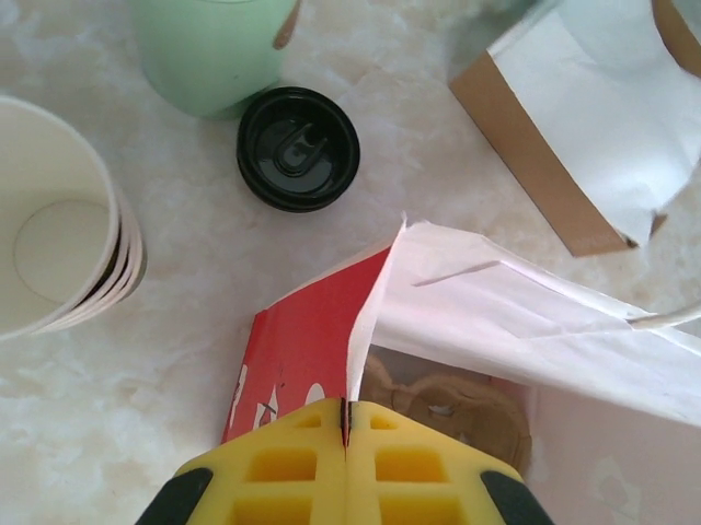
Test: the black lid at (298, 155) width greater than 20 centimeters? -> No.
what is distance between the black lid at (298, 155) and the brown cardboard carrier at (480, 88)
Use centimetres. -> Approximately 16.7 centimeters.
